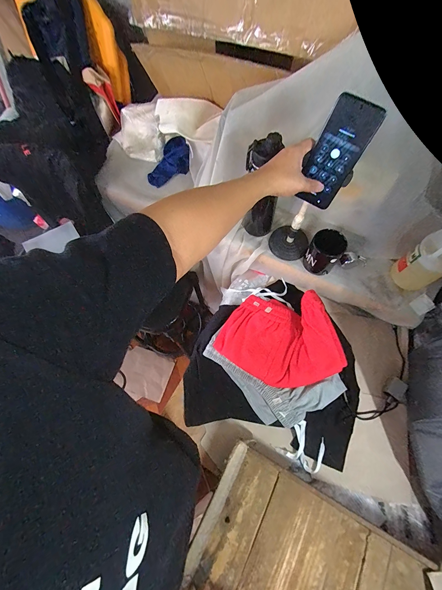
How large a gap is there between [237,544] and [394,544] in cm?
29.6

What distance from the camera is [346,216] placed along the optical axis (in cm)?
63.8

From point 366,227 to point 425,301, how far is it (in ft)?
0.810

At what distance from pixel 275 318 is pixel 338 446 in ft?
1.121

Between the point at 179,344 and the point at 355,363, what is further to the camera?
the point at 179,344

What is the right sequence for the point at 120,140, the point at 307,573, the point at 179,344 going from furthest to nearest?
the point at 179,344 > the point at 120,140 > the point at 307,573

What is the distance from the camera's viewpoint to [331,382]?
613 mm

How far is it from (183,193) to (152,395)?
116.6cm

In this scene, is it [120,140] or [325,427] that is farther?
[120,140]

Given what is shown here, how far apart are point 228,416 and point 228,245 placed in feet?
1.544

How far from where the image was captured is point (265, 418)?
646mm

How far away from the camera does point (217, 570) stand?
479mm

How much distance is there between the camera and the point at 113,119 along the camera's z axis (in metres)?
1.126

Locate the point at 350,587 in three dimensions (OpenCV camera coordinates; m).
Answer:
(0.232, 0.525, 0.464)

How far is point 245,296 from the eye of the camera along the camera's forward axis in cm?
81.4

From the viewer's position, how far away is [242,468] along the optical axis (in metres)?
0.553

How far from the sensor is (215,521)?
20.18 inches

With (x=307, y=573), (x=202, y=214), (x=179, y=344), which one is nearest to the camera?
(x=202, y=214)

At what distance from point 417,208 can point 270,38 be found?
0.519 meters

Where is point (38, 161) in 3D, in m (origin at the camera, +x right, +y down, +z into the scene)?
(-0.615, -0.449, 0.873)

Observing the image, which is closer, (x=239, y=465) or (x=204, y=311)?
(x=239, y=465)

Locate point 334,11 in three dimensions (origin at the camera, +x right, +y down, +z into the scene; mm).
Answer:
(236, -589, 538)

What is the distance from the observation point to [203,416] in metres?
0.661
